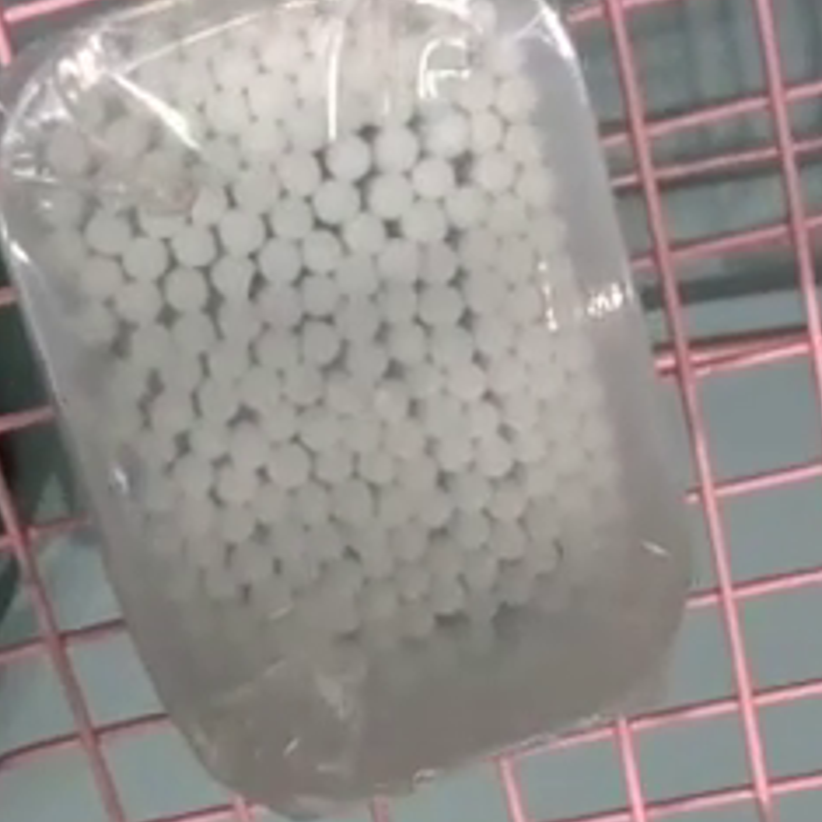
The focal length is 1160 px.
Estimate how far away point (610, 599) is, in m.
0.130
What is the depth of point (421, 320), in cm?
12.2
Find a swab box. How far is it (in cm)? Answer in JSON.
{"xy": [323, 365], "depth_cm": 12.3}
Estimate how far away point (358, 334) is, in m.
0.122
